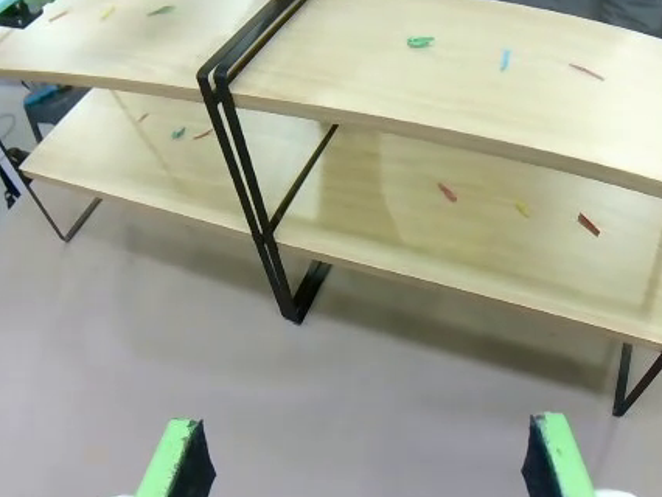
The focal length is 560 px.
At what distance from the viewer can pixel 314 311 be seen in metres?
0.685

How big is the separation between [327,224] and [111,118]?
38.1 centimetres

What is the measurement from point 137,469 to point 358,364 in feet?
0.937

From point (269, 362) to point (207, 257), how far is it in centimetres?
18.9

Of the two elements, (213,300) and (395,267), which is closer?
(395,267)

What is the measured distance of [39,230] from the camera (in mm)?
842

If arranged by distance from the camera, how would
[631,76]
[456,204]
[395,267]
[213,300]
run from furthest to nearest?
[213,300]
[456,204]
[395,267]
[631,76]

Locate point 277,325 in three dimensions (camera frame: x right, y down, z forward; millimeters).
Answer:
(-66, 93, 680)

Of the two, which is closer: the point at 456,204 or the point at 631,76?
the point at 631,76

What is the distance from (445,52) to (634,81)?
150mm

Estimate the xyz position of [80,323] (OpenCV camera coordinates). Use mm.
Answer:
(-346, 100, 718)

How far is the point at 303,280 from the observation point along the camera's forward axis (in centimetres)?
71.6

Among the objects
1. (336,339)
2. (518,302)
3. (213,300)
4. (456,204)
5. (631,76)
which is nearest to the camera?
(631,76)

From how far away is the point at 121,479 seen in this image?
580 millimetres

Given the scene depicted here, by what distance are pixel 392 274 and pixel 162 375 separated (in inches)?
12.87

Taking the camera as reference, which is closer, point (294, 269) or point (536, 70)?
point (536, 70)

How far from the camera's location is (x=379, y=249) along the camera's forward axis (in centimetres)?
53.0

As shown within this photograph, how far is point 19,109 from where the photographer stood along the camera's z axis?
250.2 centimetres

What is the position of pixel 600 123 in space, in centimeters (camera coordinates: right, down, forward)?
(18.3, -8.7, 34.8)

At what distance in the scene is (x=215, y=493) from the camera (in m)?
0.561

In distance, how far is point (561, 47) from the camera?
0.406m

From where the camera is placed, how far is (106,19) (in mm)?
538

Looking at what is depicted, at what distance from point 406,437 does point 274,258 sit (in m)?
0.236
